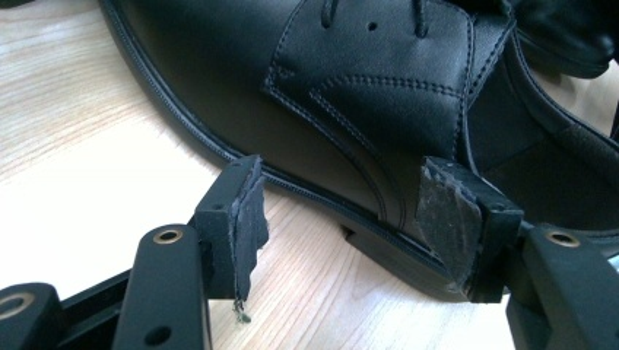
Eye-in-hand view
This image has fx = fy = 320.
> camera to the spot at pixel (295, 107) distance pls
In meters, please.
Around 0.123 meters
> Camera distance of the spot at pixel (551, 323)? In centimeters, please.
Around 5.4 centimeters
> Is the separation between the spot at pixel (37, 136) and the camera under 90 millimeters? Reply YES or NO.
NO
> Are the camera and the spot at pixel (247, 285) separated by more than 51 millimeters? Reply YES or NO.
YES
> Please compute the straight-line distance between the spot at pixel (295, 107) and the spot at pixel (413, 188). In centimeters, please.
Around 5.4 centimeters
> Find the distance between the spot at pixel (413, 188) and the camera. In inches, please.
Around 4.5 inches
